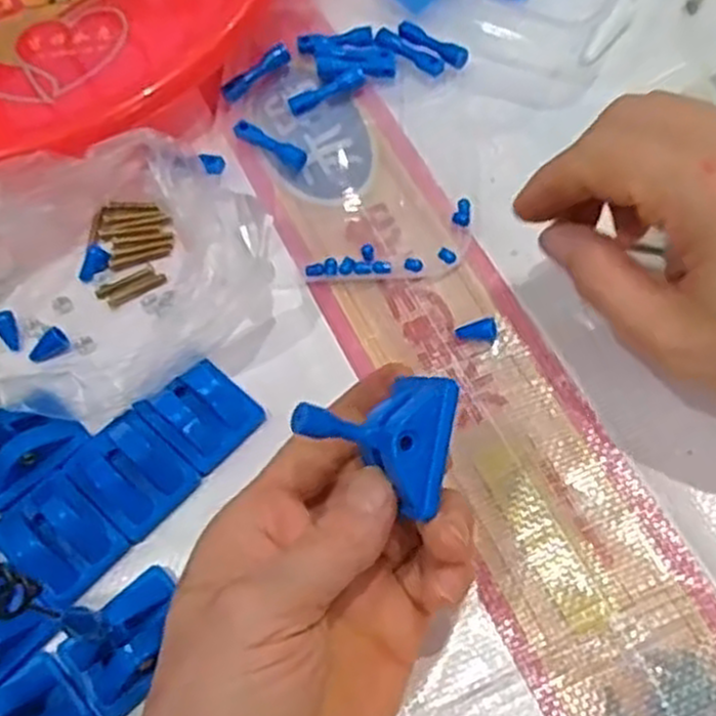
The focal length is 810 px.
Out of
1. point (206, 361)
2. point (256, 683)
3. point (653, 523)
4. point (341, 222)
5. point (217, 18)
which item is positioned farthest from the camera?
point (217, 18)

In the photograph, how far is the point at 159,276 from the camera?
1.167 feet

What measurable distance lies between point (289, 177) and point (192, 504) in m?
0.155

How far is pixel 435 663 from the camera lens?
0.268m

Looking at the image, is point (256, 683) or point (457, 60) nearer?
point (256, 683)

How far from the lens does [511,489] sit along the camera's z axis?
29.3 centimetres

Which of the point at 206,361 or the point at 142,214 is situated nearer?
the point at 206,361

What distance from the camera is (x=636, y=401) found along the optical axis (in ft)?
1.007

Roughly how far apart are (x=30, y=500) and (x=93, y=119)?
0.617ft

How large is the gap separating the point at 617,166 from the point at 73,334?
8.94 inches

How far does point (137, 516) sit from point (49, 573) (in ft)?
0.114

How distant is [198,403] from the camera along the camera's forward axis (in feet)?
1.047

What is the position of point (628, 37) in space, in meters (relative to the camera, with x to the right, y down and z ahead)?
(0.133, -0.157, 0.394)

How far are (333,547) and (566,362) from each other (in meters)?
0.134

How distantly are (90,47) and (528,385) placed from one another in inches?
11.07

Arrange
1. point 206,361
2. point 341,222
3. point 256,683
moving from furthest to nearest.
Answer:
point 341,222 > point 206,361 > point 256,683

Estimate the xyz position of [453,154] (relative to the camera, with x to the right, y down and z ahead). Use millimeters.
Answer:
(44, -93, 371)

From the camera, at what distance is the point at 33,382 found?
0.317 metres

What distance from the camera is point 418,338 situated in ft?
1.069

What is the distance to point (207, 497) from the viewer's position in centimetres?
31.0

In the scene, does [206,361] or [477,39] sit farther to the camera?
[477,39]

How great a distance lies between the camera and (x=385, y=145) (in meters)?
0.376

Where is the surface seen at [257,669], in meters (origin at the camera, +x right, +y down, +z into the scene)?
(-0.026, 0.082, 0.210)
